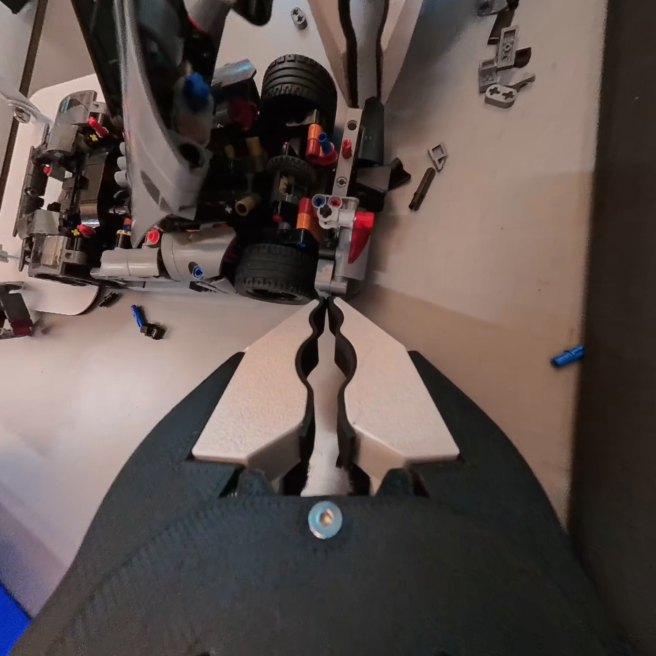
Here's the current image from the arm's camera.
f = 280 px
far object pixel column 12, row 186 vs pixel column 150, row 271 - pixel column 12, row 186
the table at column 461, row 284 depth - 14cm
the table at column 461, row 284 to the loose pin at column 566, row 356 straight line - 6cm
